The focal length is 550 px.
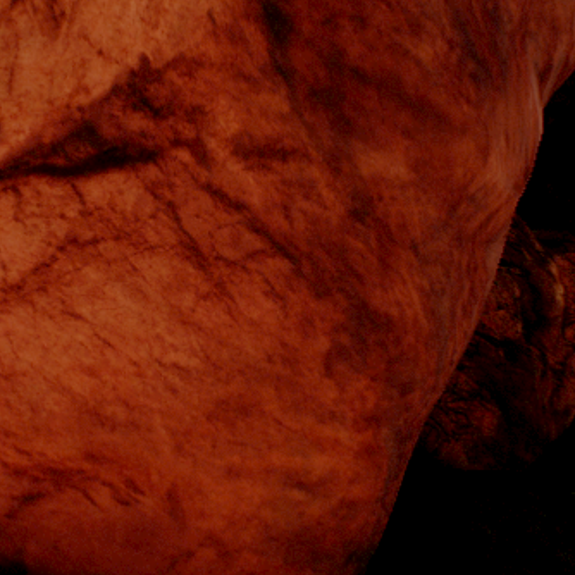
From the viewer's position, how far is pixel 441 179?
25.9 feet

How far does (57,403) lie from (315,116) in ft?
16.0

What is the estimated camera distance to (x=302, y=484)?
301 inches

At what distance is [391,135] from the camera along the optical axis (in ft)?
24.1

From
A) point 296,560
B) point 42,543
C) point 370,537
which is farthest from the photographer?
point 370,537

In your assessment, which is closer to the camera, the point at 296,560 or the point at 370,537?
the point at 296,560

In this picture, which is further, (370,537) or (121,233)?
(370,537)

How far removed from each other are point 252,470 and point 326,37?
5.63 meters

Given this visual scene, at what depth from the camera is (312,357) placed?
7.16m

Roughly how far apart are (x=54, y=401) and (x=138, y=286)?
180 centimetres

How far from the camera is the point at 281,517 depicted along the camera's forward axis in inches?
303

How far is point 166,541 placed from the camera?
7366mm

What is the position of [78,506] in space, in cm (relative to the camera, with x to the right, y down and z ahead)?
(-276, 287, 710)

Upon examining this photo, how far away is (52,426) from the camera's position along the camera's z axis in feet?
22.1

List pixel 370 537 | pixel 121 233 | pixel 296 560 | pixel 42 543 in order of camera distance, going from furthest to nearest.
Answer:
pixel 370 537, pixel 296 560, pixel 42 543, pixel 121 233

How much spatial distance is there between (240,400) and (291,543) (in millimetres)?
2470

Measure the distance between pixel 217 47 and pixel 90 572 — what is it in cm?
691

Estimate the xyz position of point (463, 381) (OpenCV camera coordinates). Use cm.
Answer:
(426, 227, 1430)

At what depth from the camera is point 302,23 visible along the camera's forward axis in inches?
264

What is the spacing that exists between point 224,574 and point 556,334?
11175 mm

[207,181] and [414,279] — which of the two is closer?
[207,181]

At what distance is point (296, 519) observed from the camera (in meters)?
7.82

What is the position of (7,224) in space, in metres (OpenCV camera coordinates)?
(-3.39, -0.76, 6.29)
